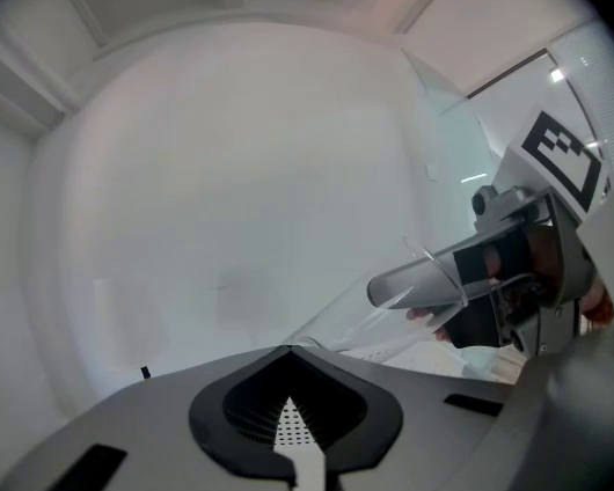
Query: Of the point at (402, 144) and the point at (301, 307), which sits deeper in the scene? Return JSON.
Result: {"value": "point at (402, 144)"}
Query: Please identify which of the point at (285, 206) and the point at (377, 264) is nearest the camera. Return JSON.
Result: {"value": "point at (285, 206)"}
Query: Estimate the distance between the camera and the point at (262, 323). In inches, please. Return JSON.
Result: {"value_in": 21.3}
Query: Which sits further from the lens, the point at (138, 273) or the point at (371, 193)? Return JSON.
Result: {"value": "point at (371, 193)"}
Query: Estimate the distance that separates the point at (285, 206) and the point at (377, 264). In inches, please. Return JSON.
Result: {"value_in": 16.6}
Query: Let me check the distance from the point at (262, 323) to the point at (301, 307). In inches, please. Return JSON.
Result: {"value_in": 5.8}
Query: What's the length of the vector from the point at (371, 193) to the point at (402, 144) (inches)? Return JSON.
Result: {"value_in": 15.1}
